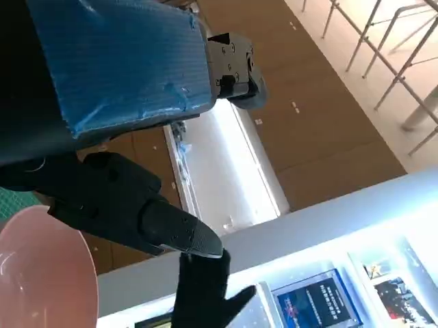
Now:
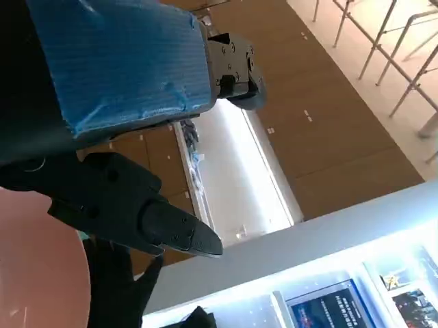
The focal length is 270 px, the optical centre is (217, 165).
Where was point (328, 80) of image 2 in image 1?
[316, 71]
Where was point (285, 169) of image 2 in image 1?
[272, 160]
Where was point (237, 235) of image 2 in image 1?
[224, 226]
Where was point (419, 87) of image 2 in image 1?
[404, 80]
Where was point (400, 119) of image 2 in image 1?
[384, 112]
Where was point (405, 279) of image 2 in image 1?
[387, 268]
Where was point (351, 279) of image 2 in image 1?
[335, 269]
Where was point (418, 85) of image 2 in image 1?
[403, 78]
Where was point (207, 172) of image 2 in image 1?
[194, 163]
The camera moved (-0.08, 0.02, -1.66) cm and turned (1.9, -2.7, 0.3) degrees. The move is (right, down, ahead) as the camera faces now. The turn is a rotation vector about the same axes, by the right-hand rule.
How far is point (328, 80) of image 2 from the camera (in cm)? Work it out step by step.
In image 1: (316, 71)
Lens distortion: small
With the camera's turn undone = (316, 71) rotated by (-1.9, 2.7, -0.3) degrees = (329, 79)
Disparity in x = 329 − 328 = 1 px, too small to triangulate
Depth by eye ≈ 229.1 cm
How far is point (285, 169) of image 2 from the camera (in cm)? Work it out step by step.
In image 1: (272, 160)
Lens distortion: small
With the camera's turn undone = (272, 160) rotated by (-1.9, 2.7, -0.3) degrees = (285, 169)
Disparity in x = 285 − 285 = 0 px, too small to triangulate
Depth by eye ≈ 197.2 cm
